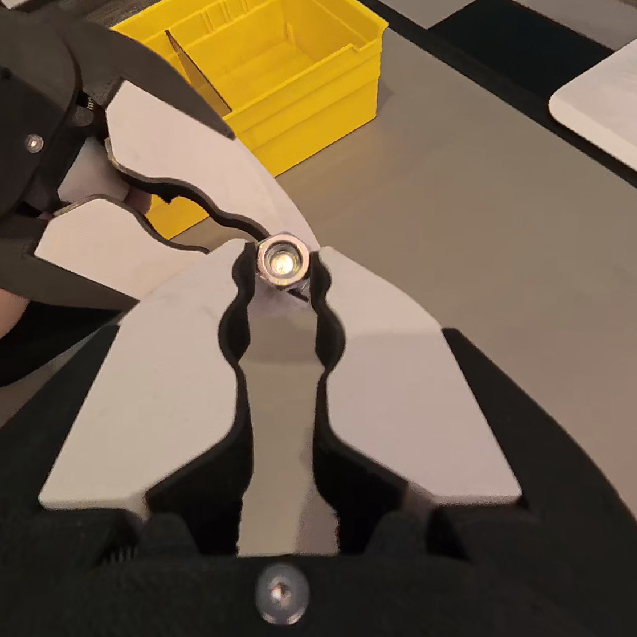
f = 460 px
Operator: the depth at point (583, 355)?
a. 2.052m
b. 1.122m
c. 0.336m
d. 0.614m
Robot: c.
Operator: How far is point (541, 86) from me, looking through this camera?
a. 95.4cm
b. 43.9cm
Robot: b.
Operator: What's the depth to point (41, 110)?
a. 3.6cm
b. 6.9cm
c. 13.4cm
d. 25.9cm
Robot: c.
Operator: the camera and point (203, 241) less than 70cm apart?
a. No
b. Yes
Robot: b.
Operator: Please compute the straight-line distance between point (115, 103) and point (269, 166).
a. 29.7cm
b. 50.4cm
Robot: a.
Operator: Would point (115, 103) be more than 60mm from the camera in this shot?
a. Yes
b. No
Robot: a.
